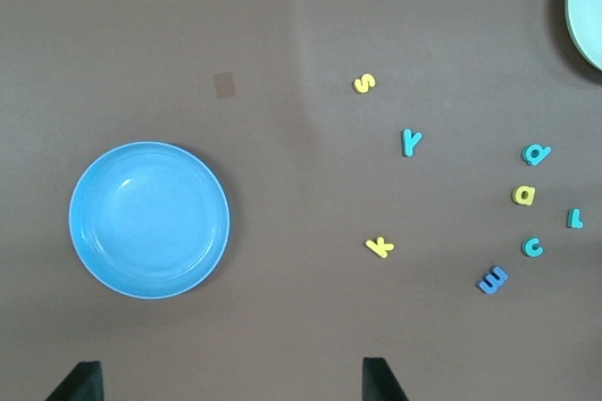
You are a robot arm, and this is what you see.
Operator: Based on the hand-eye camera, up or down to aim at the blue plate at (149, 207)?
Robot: Up
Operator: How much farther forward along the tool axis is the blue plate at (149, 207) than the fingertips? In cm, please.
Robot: Approx. 40.4 centimeters
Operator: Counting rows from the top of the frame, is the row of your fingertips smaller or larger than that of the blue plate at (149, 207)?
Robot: Larger
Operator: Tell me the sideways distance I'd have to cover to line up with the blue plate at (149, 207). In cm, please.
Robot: 13.6 centimeters left
